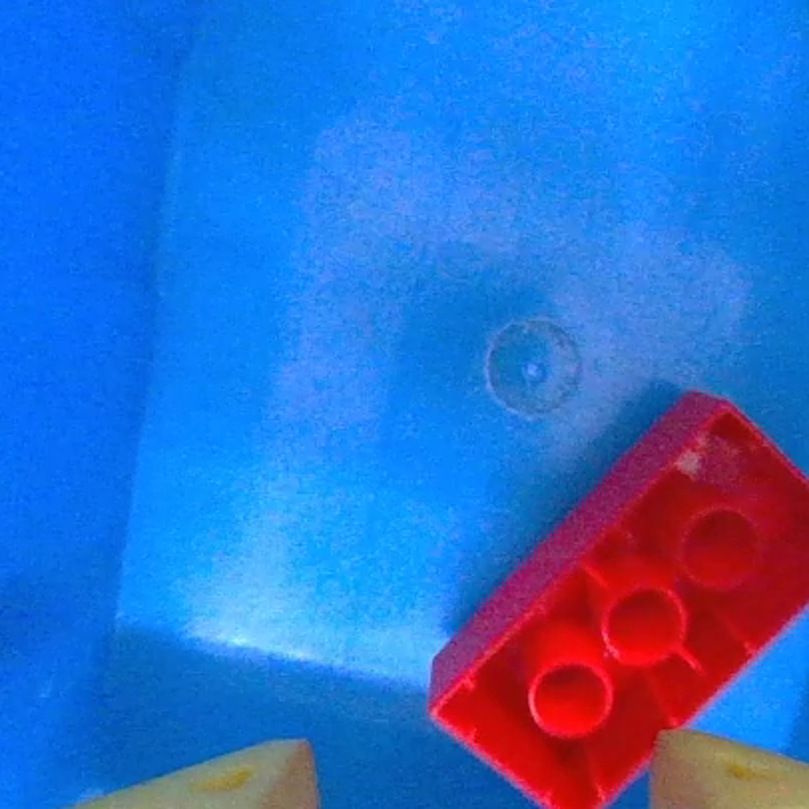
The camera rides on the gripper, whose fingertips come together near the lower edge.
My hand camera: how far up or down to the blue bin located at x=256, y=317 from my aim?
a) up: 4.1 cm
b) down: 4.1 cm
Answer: a) up: 4.1 cm
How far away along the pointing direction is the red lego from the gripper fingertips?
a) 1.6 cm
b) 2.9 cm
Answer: b) 2.9 cm
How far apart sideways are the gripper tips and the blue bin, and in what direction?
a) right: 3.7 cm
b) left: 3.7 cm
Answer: b) left: 3.7 cm
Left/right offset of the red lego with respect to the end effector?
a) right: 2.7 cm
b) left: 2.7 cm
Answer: a) right: 2.7 cm
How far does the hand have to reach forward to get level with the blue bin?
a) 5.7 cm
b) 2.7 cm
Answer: a) 5.7 cm
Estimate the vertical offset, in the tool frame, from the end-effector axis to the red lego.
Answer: Up: 0.8 cm
